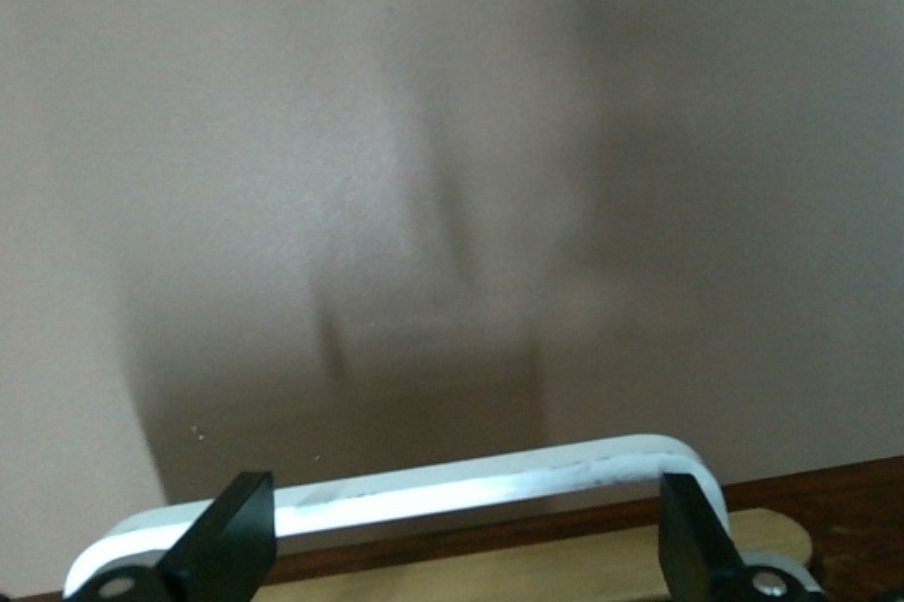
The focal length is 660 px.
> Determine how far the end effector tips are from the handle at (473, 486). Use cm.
0.3
